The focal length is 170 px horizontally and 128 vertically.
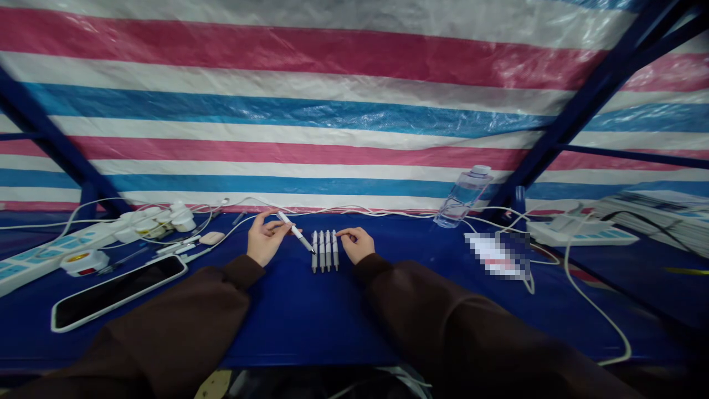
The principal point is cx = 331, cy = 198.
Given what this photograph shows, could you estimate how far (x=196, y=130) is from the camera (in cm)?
44.1

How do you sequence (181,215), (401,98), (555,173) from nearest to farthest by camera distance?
(401,98)
(181,215)
(555,173)

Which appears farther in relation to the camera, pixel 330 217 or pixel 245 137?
pixel 330 217

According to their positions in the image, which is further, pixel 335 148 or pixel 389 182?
pixel 389 182

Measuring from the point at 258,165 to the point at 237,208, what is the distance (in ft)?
0.650

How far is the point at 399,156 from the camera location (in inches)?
19.98

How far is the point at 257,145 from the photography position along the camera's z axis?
1.554 ft

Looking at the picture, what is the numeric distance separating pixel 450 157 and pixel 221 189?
0.705 meters

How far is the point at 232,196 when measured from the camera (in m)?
0.572

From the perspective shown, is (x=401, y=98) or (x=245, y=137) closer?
(x=401, y=98)

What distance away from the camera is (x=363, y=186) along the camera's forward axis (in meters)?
0.567

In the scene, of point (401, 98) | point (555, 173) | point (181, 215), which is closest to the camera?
point (401, 98)

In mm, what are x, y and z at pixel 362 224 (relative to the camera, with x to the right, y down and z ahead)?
(96, 109, 545)

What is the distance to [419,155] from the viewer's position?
50.7 centimetres

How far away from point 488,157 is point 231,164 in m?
0.719

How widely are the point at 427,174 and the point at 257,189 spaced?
537 mm

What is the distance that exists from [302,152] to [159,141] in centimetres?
35.9

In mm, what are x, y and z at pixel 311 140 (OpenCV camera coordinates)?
(-52, -203, 463)

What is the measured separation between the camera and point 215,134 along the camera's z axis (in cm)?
45.0

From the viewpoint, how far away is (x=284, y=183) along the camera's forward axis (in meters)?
0.557

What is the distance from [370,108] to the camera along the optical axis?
0.410m

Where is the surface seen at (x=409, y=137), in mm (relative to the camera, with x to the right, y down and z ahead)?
(194, -198, 434)

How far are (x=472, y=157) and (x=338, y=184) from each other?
1.281ft
